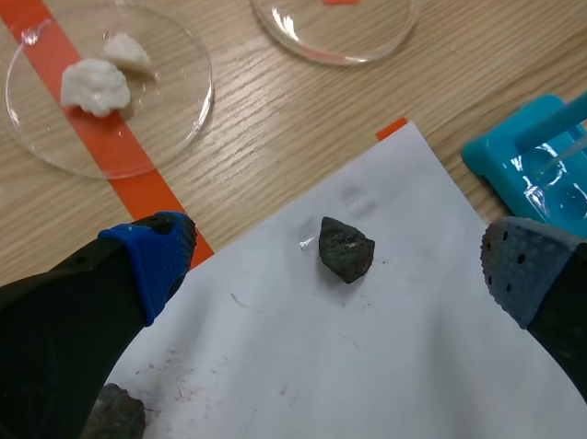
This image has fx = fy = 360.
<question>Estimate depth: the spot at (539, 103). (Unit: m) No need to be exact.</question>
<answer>0.18 metres</answer>
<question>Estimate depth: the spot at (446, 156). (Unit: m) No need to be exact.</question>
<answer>0.18 metres</answer>
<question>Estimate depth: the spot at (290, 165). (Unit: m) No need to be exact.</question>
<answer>0.17 metres</answer>
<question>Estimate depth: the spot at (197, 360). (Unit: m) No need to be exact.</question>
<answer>0.15 metres</answer>
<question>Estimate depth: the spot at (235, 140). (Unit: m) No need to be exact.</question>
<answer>0.17 metres</answer>
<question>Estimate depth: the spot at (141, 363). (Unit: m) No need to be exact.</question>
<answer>0.14 metres</answer>
